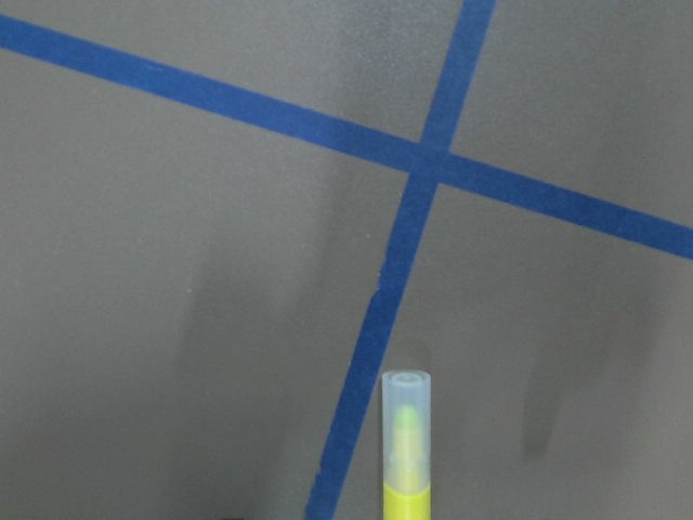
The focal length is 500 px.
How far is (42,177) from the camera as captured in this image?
6.44 inches

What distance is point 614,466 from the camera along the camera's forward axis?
0.575 ft

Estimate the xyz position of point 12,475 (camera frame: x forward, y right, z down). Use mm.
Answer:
(173, -116, 75)

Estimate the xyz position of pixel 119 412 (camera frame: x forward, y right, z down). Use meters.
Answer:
(0.171, -0.078, 0.053)

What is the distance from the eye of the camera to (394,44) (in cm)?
16.1

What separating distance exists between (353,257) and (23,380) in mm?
120

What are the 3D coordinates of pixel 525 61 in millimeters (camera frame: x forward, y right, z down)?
(162, 58, -64)

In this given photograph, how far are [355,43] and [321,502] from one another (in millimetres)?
156

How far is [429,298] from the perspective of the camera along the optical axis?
169 mm

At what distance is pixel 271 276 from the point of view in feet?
0.55

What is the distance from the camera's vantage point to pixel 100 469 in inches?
6.80

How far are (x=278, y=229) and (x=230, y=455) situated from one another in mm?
80

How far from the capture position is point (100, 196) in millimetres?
164

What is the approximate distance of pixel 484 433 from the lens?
0.17m

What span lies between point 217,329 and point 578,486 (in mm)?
138

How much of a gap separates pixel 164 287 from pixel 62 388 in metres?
0.05

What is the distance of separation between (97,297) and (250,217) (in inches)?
2.29

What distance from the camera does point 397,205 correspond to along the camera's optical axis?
16.6cm
